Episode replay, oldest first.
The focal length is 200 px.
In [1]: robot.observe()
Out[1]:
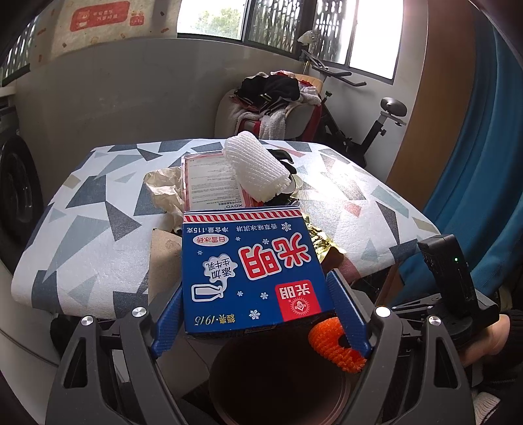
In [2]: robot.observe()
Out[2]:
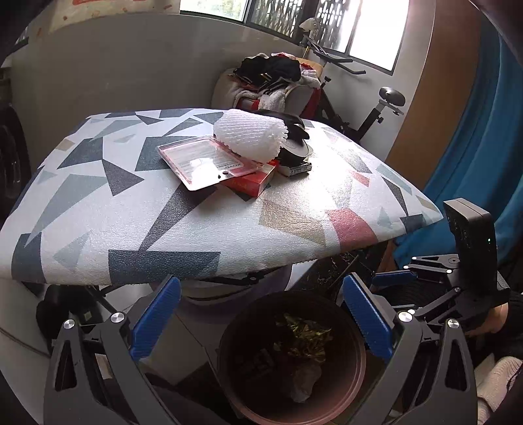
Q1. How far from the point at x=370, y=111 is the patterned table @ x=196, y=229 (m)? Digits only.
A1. 1.713

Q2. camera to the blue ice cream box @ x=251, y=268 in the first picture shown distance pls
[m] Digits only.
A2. 0.109

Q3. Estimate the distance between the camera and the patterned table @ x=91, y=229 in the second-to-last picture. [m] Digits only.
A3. 0.259

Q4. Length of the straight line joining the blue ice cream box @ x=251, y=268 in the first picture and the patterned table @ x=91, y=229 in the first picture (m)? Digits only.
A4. 0.325

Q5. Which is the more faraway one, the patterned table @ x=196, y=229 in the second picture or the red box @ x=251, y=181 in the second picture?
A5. red box

